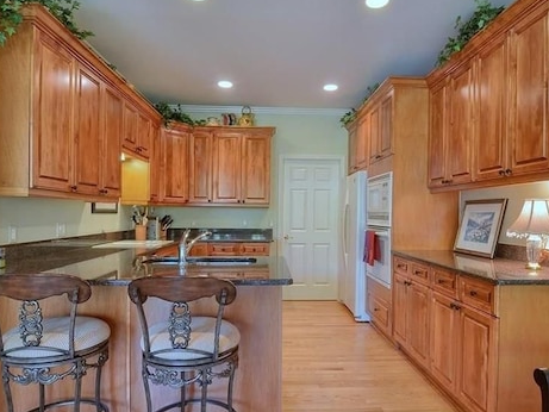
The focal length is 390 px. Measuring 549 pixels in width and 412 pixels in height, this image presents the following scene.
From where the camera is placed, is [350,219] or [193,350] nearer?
[193,350]

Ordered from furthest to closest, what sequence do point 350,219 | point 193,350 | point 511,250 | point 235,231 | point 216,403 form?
point 235,231 → point 350,219 → point 511,250 → point 216,403 → point 193,350

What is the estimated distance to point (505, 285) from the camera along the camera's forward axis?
199 centimetres

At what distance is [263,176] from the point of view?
533 centimetres

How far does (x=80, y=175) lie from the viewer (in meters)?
2.90

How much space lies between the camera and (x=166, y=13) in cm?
292

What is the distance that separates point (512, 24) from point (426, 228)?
6.00ft

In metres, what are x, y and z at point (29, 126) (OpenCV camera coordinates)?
(-1.39, -0.45, 2.31)

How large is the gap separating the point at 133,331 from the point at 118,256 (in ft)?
3.05

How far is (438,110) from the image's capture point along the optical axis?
3.43 meters

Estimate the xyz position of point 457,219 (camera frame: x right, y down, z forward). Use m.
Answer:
(1.73, 0.13, 3.65)

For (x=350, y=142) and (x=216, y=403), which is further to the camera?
(x=350, y=142)

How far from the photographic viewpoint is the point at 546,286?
78.9 inches

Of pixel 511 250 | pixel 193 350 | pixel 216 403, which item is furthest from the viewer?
pixel 511 250

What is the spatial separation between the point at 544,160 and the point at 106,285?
7.79 ft

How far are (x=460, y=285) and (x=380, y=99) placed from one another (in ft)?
7.37

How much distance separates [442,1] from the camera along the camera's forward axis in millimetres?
2709

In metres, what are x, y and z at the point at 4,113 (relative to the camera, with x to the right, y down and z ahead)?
(-1.53, -0.52, 2.31)

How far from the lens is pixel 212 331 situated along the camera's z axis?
74.1 inches

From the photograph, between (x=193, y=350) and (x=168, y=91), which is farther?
(x=168, y=91)

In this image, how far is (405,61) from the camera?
3.75m

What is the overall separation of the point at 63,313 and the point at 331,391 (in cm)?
180

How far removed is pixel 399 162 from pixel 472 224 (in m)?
0.84
